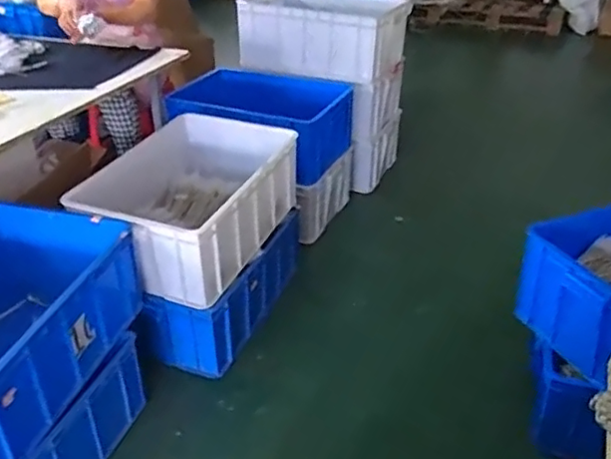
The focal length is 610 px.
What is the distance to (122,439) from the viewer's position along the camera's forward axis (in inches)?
58.40

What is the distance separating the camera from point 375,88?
7.507ft

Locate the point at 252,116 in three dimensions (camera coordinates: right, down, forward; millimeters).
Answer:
(-181, -387, 2070)

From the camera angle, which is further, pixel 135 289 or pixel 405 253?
pixel 405 253

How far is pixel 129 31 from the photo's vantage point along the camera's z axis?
2083 millimetres

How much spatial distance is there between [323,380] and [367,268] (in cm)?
74.4

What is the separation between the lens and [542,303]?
54.44 inches

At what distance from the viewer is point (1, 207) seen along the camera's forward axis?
1.429 metres

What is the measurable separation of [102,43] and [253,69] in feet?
2.016

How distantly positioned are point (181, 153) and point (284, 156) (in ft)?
1.230

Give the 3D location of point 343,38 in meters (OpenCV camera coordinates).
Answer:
(0.138, -0.694, 2.201)

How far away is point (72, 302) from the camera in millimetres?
1233

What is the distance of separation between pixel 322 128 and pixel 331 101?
0.372 feet

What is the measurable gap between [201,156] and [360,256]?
2.782ft

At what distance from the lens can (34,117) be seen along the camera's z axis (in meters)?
1.495

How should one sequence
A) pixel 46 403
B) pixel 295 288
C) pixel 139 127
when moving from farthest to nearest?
pixel 295 288, pixel 139 127, pixel 46 403

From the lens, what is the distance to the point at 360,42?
218.4 centimetres

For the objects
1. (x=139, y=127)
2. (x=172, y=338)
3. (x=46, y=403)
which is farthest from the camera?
(x=139, y=127)

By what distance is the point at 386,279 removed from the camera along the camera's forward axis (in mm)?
2265

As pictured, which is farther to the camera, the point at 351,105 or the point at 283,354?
the point at 351,105

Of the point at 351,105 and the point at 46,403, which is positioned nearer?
the point at 46,403

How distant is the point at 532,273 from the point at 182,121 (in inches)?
45.22

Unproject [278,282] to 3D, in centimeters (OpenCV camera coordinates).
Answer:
(-8.7, 17.1, 194.4)
